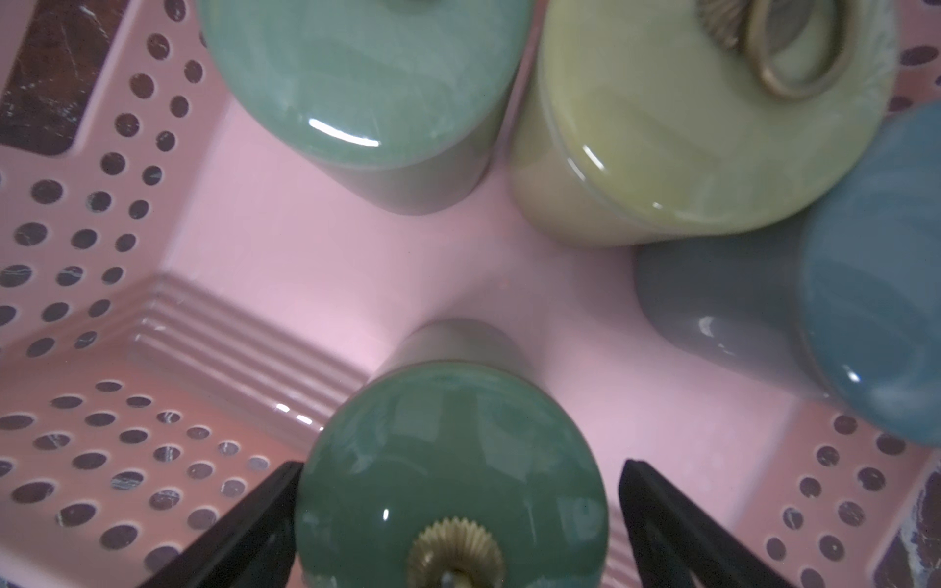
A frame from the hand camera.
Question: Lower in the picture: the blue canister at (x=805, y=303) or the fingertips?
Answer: The fingertips are lower in the picture.

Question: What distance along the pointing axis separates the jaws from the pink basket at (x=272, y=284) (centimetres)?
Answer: Close to 8.5 centimetres.

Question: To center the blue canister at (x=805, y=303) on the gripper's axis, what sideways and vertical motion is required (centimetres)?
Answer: Move the gripper 8.2 centimetres to the right and 4.9 centimetres up.

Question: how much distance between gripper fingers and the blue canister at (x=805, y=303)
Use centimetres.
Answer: Distance is 9.6 centimetres.

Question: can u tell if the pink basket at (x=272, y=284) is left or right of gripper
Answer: Going by the photo, left.

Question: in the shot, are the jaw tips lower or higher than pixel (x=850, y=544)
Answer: The jaw tips are higher in the shot.

